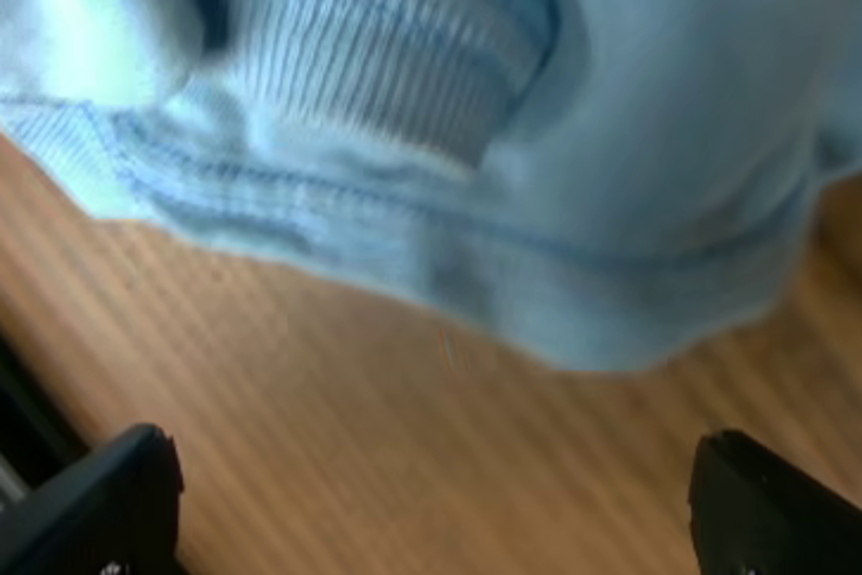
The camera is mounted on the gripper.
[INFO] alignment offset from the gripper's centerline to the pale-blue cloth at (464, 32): Right by 4 mm and up by 50 mm.
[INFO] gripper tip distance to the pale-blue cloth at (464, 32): 54 mm.
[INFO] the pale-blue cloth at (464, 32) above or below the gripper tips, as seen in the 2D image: Above.
